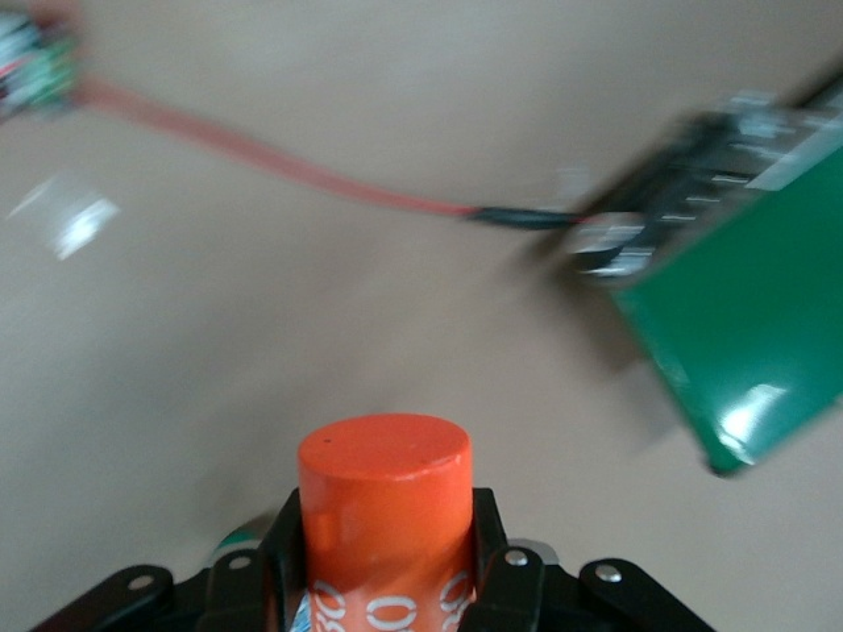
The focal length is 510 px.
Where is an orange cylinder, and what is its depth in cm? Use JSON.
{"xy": [385, 479], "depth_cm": 11.4}
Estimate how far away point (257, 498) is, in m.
0.32
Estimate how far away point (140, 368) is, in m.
0.28
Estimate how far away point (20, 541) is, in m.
0.30
